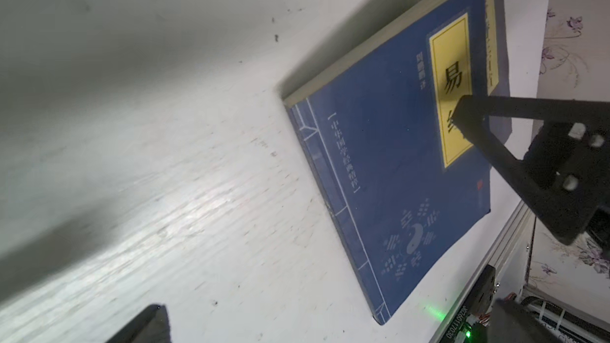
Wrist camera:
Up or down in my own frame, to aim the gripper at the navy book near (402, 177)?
down
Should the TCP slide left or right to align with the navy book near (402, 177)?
right
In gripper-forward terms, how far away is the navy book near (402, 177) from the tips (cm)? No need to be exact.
11
